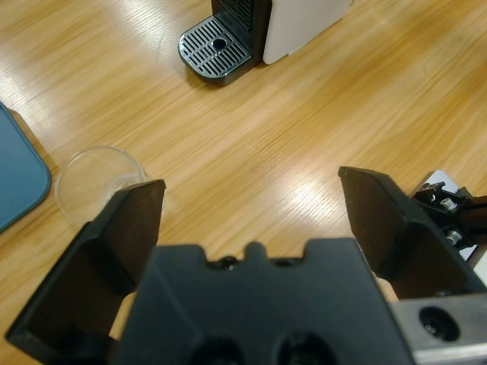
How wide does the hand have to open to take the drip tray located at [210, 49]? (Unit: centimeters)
8.1
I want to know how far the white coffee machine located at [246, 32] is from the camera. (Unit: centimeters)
28.2
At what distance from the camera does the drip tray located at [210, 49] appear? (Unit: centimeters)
30.1
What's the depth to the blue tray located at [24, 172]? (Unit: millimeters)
268
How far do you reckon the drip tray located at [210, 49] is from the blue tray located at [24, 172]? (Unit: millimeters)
279
